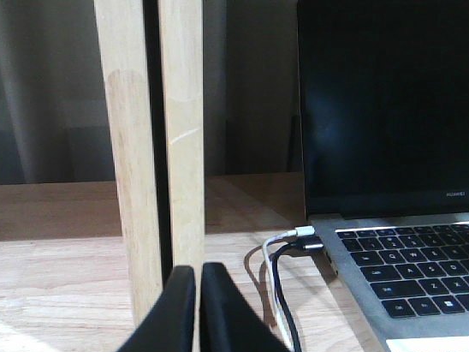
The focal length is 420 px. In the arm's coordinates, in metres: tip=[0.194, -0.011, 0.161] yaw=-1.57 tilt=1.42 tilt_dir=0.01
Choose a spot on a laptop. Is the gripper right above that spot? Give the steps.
Laptop: pixel (391, 68)
Where the gripper would land: below the image
Error right in the image ≈ 0.192 m
Error up in the image ≈ 0.325 m
Image right, in the arm's axes = (cos(yaw), sin(yaw)) = (cos(-1.57), sin(-1.57)) = (0.001, -1.000)
Image up, in the arm's axes = (-sin(yaw), cos(yaw)) = (1.000, 0.001)
Move = error right * image right + error up * image up = 0.192 * (0.001, -1.000) + 0.325 * (1.000, 0.001) = (0.325, -0.192) m
Goal = tip + move = (0.194, -0.011) + (0.325, -0.192) = (0.519, -0.203) m
Length of the move = sqrt(0.325^2 + (-0.192)^2) = 0.377 m
Lined up (within 0.02 m)? 0.377 >= 0.02, so no
